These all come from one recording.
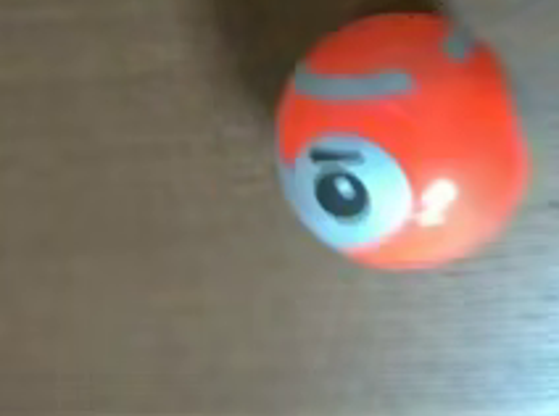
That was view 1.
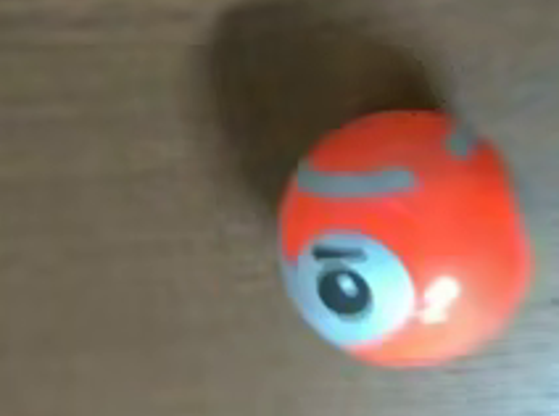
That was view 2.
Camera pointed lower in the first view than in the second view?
Yes.
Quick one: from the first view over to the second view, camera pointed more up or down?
Up.
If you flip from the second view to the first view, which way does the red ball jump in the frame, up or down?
Up.
